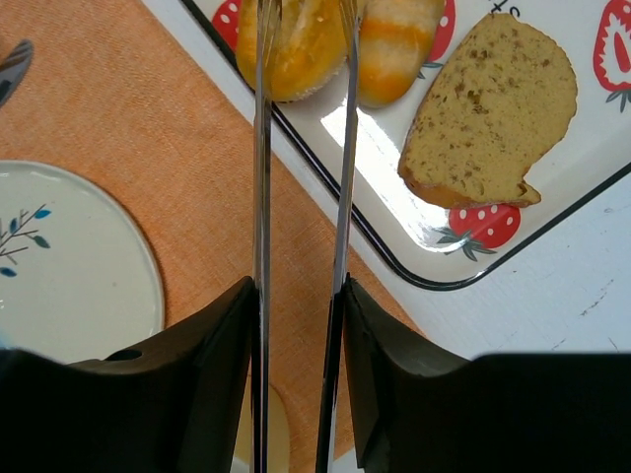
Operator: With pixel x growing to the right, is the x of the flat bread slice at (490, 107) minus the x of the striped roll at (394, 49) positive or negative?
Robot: Positive
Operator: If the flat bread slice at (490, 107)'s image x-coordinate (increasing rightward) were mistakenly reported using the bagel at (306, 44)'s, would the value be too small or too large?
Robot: Too small
